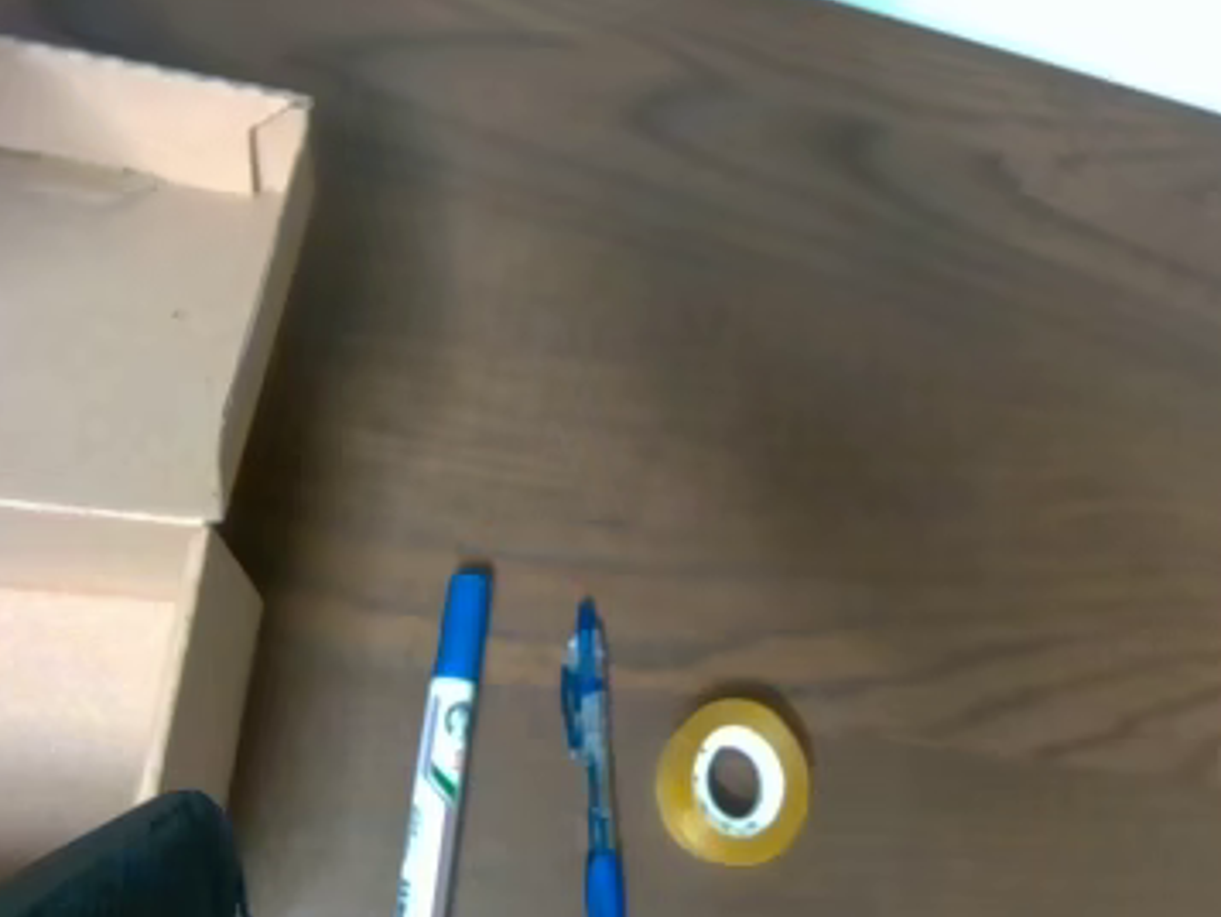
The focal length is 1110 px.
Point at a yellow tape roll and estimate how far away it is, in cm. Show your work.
Location: (730, 833)
Edges: (733, 699), (733, 863)
Span in pixels = 863 − 699 = 164 px
True span ≈ 5.8 cm
Depth = focal length × true span / span in pixels = 1110 × 5.8 / 164 = 39.3 cm
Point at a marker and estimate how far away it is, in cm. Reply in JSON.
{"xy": [449, 716], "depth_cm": 38.2}
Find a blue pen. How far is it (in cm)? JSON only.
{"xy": [586, 703], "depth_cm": 40.6}
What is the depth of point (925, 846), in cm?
42.5
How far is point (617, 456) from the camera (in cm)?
44.2
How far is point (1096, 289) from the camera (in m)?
0.534
